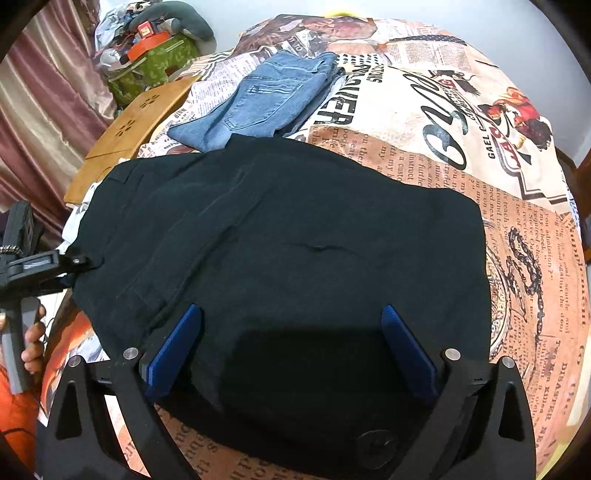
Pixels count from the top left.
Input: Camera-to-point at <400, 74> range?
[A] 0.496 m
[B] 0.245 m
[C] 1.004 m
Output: [B]
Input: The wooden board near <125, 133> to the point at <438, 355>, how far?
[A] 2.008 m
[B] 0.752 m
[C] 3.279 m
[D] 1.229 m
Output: [B]
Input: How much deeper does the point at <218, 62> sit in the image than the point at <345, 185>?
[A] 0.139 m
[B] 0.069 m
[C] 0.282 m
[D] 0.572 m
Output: [C]
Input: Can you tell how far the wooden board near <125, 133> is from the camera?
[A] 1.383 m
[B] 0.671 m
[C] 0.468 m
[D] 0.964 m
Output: [C]
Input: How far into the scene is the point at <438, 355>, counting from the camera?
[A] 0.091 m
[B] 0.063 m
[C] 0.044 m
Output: [B]
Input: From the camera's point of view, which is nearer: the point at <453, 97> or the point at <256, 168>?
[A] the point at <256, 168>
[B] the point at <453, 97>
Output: [A]
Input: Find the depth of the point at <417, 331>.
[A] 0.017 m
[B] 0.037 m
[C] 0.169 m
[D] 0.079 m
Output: [D]
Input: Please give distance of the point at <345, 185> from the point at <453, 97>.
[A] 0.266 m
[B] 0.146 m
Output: [A]
